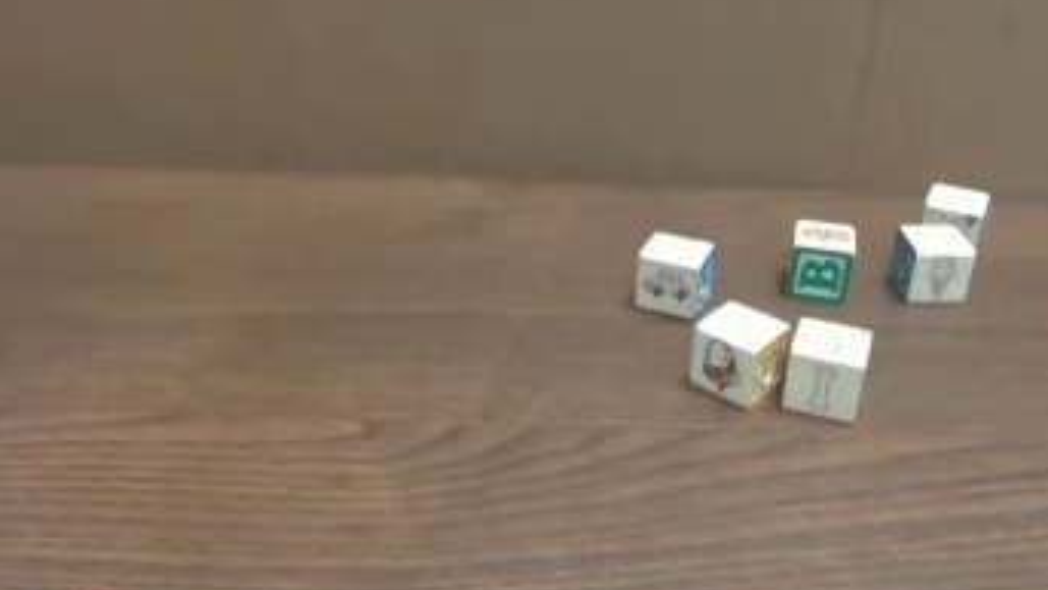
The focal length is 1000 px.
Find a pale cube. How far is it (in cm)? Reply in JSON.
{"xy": [829, 346], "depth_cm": 40.5}
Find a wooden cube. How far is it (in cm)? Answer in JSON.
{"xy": [740, 346], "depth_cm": 40.4}
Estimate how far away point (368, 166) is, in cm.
62.4
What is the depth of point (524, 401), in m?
0.415
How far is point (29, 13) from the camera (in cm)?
58.0
